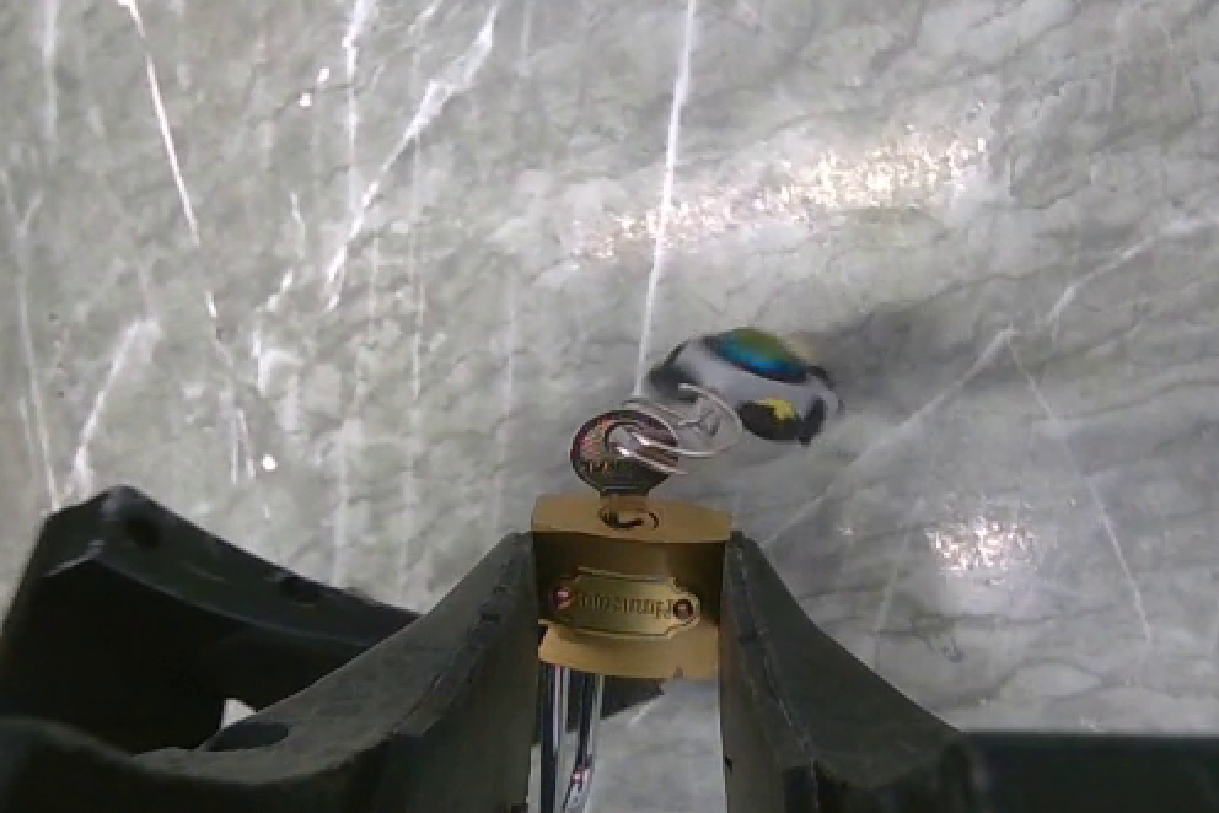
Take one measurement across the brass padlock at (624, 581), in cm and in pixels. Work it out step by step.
Actual size ≈ 2.7 cm
Endpoints: (615, 673), (634, 497)
Size in the image = √((634 - 615)² + (673 - 497)²) = 177 px
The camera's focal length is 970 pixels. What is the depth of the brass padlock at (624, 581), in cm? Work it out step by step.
Distance = focal length × actual size / size in the image = 970 × 2.7 / 177 = 14.8 cm
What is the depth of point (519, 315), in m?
0.259
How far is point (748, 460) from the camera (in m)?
0.234
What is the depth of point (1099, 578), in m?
0.198
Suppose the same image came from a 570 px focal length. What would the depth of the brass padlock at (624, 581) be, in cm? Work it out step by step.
Distance = focal length × actual size / size in the image = 570 × 2.7 / 177 = 8.7 cm
